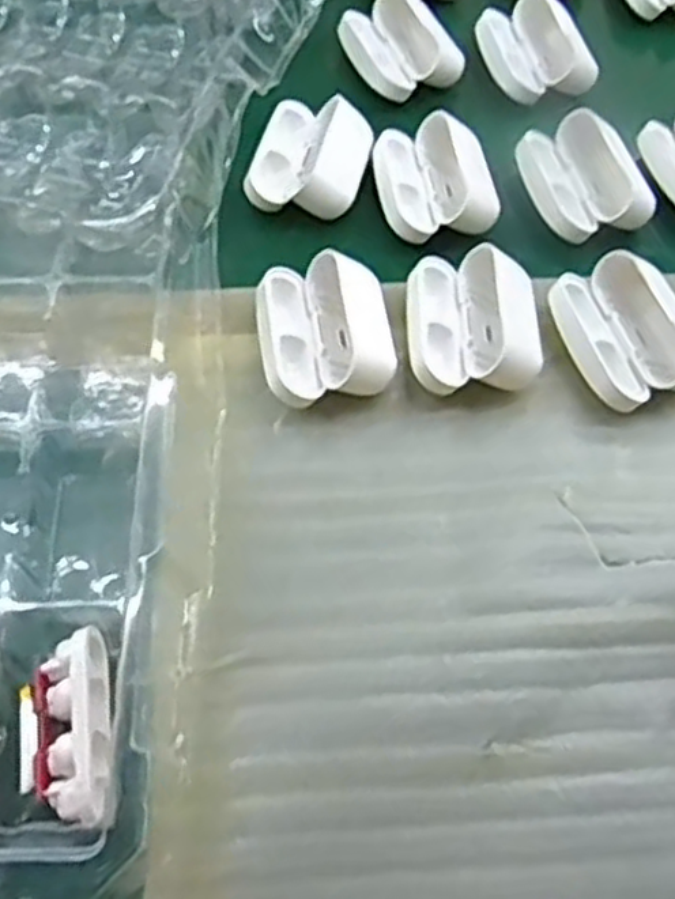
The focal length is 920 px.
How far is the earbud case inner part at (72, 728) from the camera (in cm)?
30.4
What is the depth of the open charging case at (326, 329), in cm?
38.7
